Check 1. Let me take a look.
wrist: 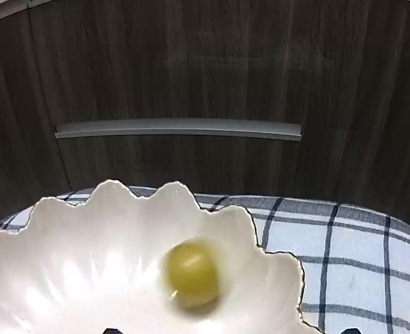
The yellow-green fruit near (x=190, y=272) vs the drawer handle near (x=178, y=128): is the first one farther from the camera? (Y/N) N.
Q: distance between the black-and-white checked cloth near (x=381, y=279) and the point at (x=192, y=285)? 17.3 centimetres.
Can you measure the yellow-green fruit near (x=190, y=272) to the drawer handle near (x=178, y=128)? 50.0 centimetres.
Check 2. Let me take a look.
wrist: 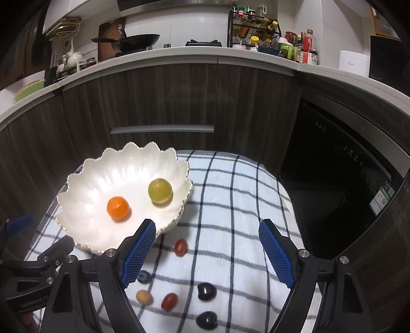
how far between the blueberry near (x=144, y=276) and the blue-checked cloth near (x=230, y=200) 21.7 centimetres.
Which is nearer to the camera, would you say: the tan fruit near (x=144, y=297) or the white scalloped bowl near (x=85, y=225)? The tan fruit.
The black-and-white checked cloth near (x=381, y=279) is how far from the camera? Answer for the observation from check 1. 24.3 centimetres.
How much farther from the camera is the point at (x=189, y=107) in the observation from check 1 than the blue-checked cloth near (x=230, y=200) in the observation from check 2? 34.7 centimetres.
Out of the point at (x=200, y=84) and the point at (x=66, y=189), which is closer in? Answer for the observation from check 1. The point at (x=200, y=84).
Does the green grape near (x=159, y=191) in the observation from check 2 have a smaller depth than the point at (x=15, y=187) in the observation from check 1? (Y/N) Y.
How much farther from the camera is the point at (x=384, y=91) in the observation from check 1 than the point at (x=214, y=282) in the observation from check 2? 37.0 centimetres.
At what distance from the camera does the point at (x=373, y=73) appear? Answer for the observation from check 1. 54.8 centimetres.
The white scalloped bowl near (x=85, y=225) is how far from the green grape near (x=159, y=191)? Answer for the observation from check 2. 17.3 centimetres.
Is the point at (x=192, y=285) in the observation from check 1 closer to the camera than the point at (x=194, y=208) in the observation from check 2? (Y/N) Y.
